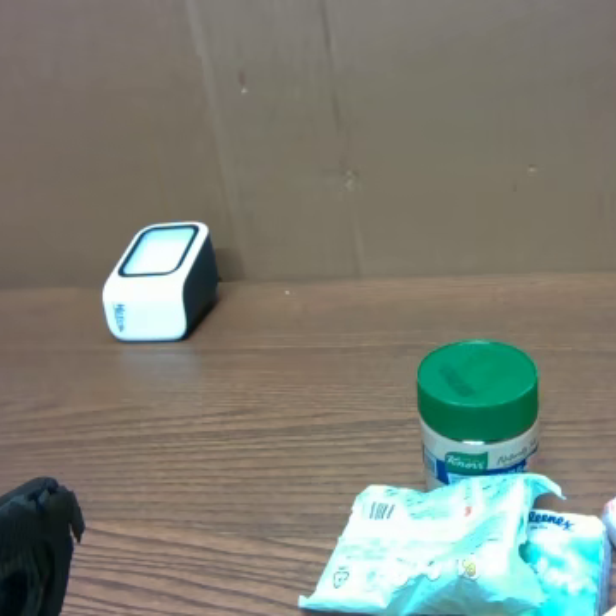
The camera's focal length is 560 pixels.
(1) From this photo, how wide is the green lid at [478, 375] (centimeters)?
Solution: 6.0
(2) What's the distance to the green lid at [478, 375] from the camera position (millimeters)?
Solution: 298
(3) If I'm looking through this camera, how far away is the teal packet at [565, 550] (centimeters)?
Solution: 25.8
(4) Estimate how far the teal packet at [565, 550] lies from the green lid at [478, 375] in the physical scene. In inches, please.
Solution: 3.6
